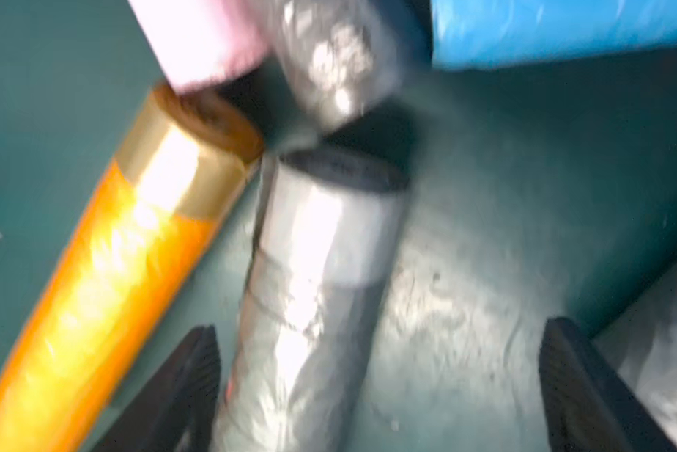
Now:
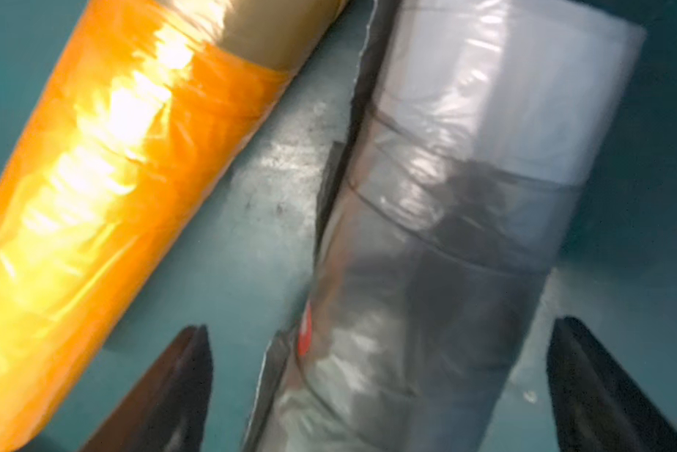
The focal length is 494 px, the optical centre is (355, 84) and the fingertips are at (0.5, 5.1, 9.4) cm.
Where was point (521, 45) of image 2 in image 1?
[327, 213]
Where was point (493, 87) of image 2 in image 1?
[318, 237]
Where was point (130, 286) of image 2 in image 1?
[125, 361]
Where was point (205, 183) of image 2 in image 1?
[170, 291]
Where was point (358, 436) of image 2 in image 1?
[256, 444]
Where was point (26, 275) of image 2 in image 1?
[61, 354]
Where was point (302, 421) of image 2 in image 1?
[226, 438]
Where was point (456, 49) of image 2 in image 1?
[296, 216]
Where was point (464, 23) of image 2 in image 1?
[300, 201]
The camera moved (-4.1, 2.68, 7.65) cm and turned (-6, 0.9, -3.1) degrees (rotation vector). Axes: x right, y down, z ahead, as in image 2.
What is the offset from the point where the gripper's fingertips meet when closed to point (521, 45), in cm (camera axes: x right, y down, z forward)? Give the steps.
Match in image 1: (327, 213)
Lens distortion: small
Without the rotation = (327, 213) rotated by (6, -0.9, 3.1) degrees = (314, 157)
Disparity in x = 314 − 521 = -207 px
Pixels from centre = 314 − 355 = -41 px
Depth = (focal length × move right − pixels from centre × move ahead) / disparity = (494 × (-4.1) − (-41) × 7.65) / (-207) = (-2025.4 − (-313.65)) / (-207) = -1711.75 / (-207) = 8.3 cm
Right of the camera = (x − centre x) × depth / focal length = (521 − 355) × 8.3 / 494 = 2.8 cm
Down from the camera = (y − centre y) × depth / focal length = (45 − 84) × 8.3 / 494 = -0.7 cm
Offset = (right, down, depth) − fingertips = (2.8, -0.7, 8.3) − (0.5, 5.1, 9.4) = (2.3, -5.8, -1.1) cm
Is that point where the fingertips would close? no
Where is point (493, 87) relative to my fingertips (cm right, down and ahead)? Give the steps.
Match in image 1: (318, 237)
Lens distortion: small
Without the rotation = (318, 237) rotated by (6, -0.9, 3.1) degrees = (305, 180)
Disparity in x = 305 − 493 = -188 px
Pixels from centre = 305 − 355 = -50 px
Depth = (focal length × move right − pixels from centre × move ahead) / disparity = (494 × (-4.1) − (-50) × 7.65) / (-188) = (-2025.4 − (-382.5)) / (-188) = -1642.9 / (-188) = 8.7 cm
Right of the camera = (x − centre x) × depth / focal length = (493 − 355) × 8.7 / 494 = 2.4 cm
Down from the camera = (y − centre y) × depth / focal length = (87 − 84) × 8.7 / 494 = 0.1 cm
Offset = (right, down, depth) − fingertips = (2.4, 0.1, 8.7) − (0.5, 5.1, 9.4) = (1.9, -5.0, -0.7) cm
Is that point where the fingertips would close? no
